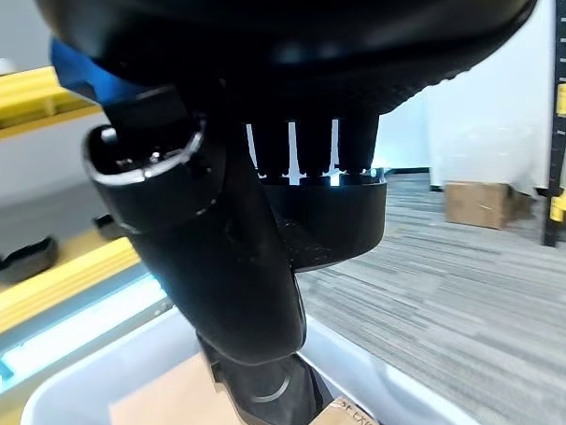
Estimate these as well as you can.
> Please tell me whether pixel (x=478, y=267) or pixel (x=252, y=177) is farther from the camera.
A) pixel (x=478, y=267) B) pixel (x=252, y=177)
A)
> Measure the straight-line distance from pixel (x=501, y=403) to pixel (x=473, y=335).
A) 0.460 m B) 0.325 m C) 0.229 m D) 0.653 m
C)
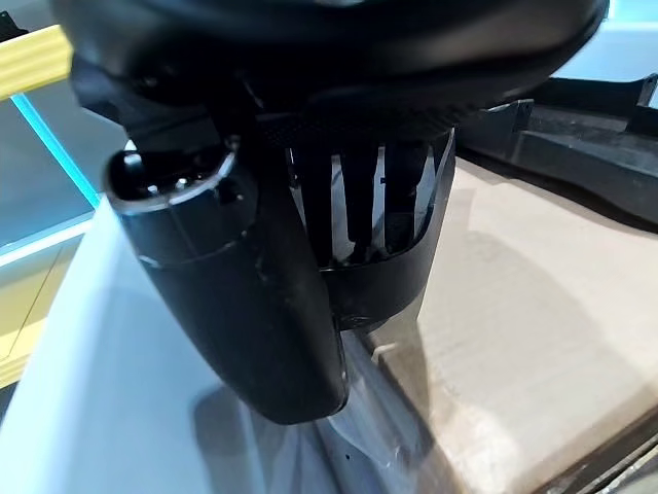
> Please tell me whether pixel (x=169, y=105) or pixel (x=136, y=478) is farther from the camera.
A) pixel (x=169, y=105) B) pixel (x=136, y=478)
B)
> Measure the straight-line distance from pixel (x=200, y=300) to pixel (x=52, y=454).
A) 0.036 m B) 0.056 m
B)
